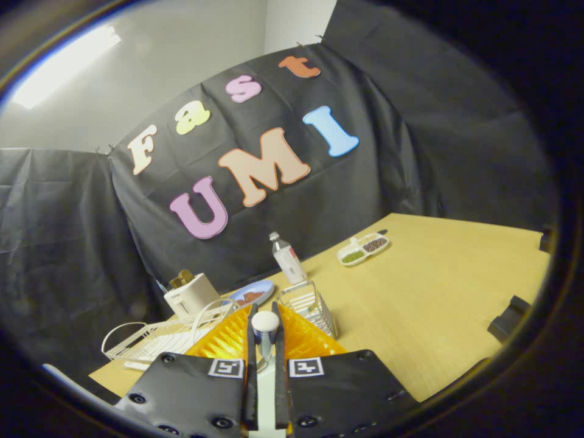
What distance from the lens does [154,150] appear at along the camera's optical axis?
0.934 m

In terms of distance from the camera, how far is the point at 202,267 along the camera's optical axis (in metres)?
0.972

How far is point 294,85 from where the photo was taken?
0.849 m

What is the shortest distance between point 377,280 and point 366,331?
0.168 meters

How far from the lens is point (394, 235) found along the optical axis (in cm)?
60.3

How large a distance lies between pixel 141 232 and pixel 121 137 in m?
0.872

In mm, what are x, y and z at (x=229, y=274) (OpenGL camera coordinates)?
(-324, -337, -975)

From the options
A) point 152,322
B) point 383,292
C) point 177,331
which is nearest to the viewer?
point 383,292

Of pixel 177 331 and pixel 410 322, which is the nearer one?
pixel 410 322

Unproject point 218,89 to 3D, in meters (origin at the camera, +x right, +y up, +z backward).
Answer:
(-0.406, 0.902, -0.889)

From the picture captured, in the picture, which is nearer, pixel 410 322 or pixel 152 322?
pixel 410 322

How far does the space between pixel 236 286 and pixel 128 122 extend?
5.077 feet

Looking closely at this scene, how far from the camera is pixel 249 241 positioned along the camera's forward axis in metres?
0.953

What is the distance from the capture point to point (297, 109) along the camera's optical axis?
86.5 cm

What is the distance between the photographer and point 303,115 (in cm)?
86.5

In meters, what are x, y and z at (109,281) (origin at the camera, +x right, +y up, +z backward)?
(-0.858, -0.341, -0.601)

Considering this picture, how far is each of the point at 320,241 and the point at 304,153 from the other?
47.7 centimetres

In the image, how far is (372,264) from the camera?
488mm

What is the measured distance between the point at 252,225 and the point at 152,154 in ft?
2.682

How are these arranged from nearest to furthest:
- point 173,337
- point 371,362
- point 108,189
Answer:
point 371,362, point 173,337, point 108,189

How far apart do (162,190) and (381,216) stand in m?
1.152

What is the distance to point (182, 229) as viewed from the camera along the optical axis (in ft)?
3.161

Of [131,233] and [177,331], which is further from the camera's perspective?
[131,233]
